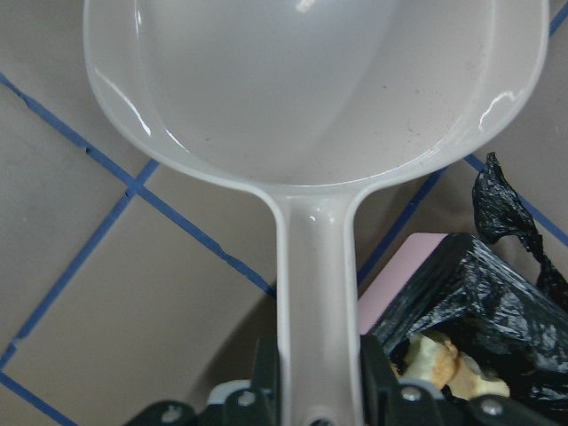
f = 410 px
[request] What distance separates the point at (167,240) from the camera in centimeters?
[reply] 41.4 centimetres, roughly.
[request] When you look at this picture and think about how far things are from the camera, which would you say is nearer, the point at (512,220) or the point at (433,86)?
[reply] the point at (433,86)
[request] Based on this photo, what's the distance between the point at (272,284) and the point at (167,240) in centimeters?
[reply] My estimate is 11.5 centimetres.
